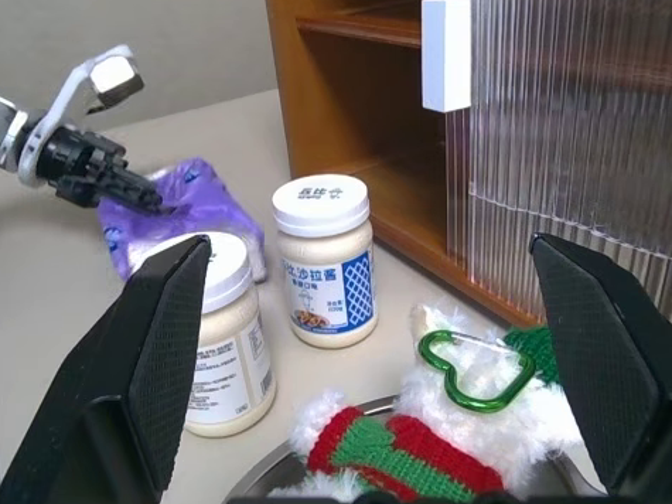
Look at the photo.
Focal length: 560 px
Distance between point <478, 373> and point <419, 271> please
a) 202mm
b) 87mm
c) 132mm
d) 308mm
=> a)
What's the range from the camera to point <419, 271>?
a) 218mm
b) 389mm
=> b)
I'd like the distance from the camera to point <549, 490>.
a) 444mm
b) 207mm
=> b)
